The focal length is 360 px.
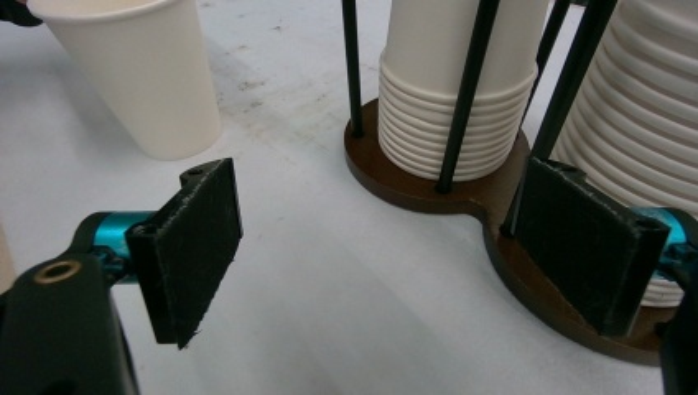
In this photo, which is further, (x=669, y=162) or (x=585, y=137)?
(x=585, y=137)

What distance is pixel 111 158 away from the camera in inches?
9.01

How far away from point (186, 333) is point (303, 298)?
0.273 feet

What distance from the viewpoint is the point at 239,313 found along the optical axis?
0.152 meters

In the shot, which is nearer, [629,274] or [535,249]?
[629,274]

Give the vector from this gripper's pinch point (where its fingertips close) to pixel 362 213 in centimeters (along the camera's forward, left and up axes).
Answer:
(7.5, 0.1, -0.2)

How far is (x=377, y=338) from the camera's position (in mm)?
142

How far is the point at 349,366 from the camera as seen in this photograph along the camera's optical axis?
13.6cm

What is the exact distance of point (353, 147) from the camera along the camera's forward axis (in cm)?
20.9

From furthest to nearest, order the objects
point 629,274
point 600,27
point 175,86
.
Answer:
1. point 175,86
2. point 600,27
3. point 629,274

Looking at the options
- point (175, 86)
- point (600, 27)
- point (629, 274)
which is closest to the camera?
point (629, 274)

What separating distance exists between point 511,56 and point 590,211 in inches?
3.55

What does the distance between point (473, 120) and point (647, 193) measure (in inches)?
2.78

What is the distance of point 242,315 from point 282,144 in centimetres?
11.6

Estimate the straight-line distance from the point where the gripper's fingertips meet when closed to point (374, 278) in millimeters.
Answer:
57

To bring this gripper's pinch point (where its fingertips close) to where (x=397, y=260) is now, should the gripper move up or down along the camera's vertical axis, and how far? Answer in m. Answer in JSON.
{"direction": "down", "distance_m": 0.023}

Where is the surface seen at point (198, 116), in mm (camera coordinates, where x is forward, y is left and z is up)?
(215, 90, 49)

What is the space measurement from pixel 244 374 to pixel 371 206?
98 mm

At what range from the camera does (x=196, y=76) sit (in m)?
0.202

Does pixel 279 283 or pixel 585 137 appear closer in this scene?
pixel 585 137

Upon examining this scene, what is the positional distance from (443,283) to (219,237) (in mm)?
103

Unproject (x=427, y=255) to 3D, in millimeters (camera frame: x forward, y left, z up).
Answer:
(167, -37, -28)

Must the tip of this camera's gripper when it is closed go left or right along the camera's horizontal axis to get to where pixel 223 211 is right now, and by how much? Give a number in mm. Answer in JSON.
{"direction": "left", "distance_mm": 42}

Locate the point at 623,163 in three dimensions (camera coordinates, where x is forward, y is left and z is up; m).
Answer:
(0.109, -0.085, 0.010)

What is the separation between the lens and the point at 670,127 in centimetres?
9.5

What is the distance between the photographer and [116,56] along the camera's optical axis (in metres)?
0.170

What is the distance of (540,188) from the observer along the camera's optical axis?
95 mm
